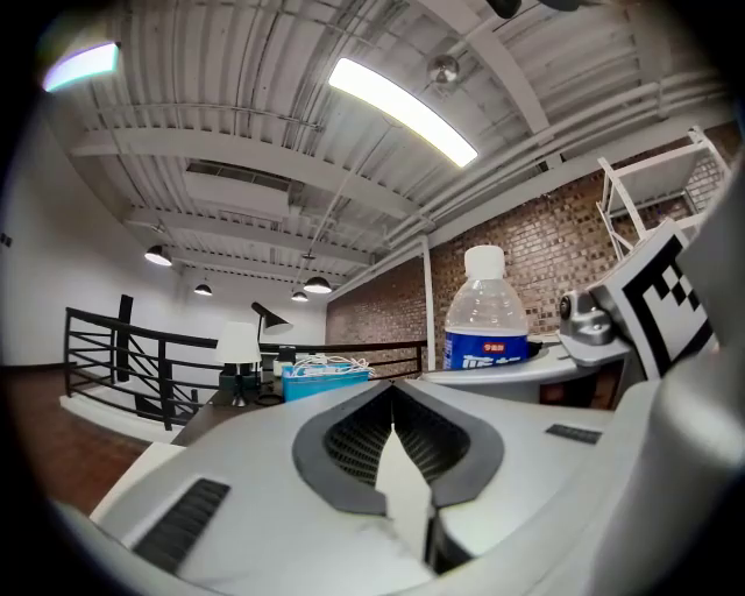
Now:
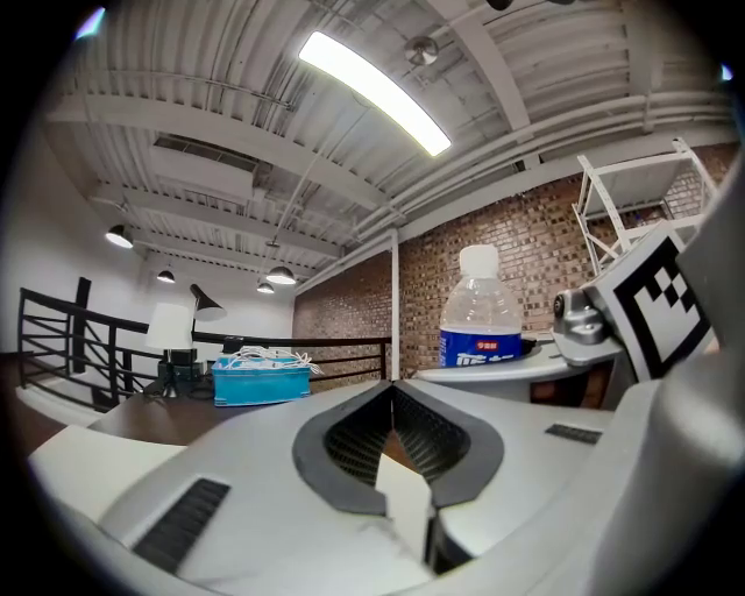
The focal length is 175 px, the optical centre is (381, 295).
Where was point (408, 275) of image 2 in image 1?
[440, 279]
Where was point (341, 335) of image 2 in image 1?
[375, 340]
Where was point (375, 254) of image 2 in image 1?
[406, 260]
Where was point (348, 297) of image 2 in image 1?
[381, 302]
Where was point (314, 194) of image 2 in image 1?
[345, 208]
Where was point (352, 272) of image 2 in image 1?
[383, 279]
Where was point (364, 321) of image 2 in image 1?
[399, 326]
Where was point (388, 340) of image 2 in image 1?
[423, 343]
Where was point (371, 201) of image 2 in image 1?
[401, 211]
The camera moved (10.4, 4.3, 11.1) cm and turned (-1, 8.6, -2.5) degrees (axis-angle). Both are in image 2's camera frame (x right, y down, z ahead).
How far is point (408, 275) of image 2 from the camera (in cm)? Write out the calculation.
Match in image 1: (440, 279)
Lens distortion: small
Without the rotation = (440, 279) rotated by (1, -8.6, 2.5) degrees = (413, 279)
Disparity in x = 413 - 408 = 5 px, too small to triangulate
Depth ≈ 226.8 cm
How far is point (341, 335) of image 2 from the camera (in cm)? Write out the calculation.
Match in image 1: (375, 340)
Lens distortion: small
Without the rotation = (375, 340) rotated by (1, -8.6, 2.5) degrees = (347, 337)
Disparity in x = 347 - 341 = 6 px, too small to triangulate
Depth ≈ 321.2 cm
